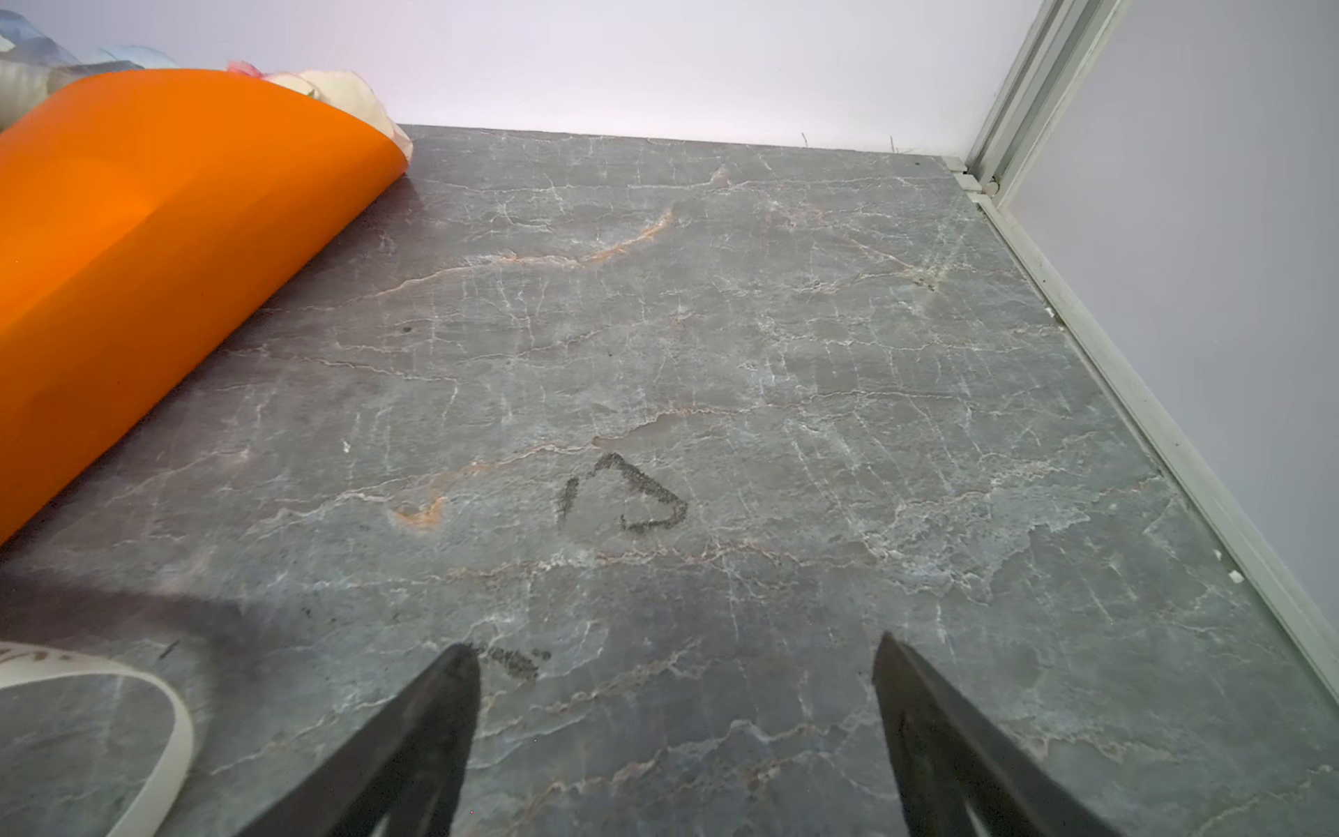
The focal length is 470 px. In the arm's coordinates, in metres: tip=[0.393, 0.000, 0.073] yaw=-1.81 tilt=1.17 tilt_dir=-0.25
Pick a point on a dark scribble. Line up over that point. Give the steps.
Dark scribble: at (630, 496)
Going straight down, the gripper lands at: (667, 723)
Offset right in the image ≈ -0.015 m
Offset up in the image ≈ 0.071 m
Image right, in the arm's axes = (cos(yaw), sin(yaw)) = (cos(-1.81), sin(-1.81)) = (-0.237, -0.972)
Image up, in the arm's axes = (-sin(yaw), cos(yaw)) = (0.972, -0.237)
Move = offset right × image right + offset up × image up = -0.015 × (-0.237, -0.972) + 0.071 × (0.972, -0.237) = (0.073, -0.002) m
Target = tip + move = (0.393, 0.000) + (0.073, -0.002) = (0.466, -0.002) m
Length of the move = √(0.073² + (-0.002)²) = 0.073 m
Lined up already (within 0.02 m)? 0.073 ≥ 0.02, so no
